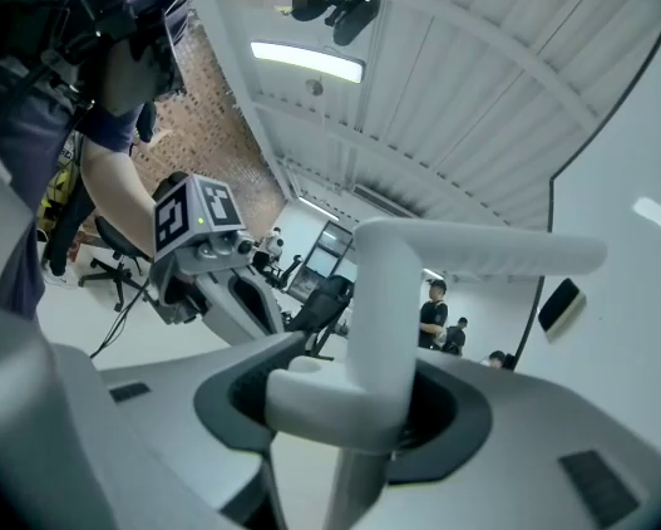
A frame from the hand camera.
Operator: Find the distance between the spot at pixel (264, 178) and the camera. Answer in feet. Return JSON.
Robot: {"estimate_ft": 12.9}
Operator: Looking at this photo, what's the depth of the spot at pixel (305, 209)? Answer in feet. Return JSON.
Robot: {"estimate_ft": 16.4}
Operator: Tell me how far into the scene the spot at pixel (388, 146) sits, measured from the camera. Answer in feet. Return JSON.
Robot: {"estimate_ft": 7.0}
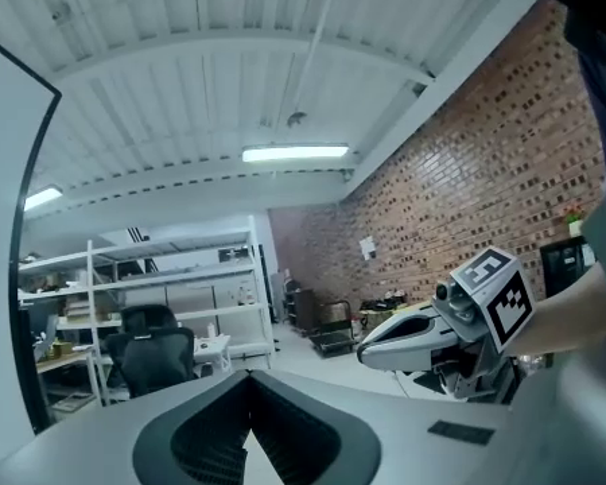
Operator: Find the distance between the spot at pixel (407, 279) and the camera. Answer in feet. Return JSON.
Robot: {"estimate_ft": 8.5}
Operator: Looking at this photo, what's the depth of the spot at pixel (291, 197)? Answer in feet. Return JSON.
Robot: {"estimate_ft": 10.8}
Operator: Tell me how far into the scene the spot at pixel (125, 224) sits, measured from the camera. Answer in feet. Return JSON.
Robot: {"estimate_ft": 8.0}
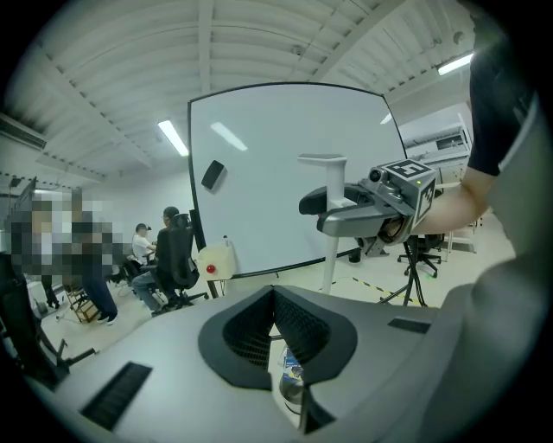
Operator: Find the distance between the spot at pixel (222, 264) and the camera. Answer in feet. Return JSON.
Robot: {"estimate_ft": 1.4}
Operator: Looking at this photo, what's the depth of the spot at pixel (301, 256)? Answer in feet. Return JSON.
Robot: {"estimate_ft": 1.8}
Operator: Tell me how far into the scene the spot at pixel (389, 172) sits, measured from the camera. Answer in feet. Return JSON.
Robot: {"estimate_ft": 0.5}
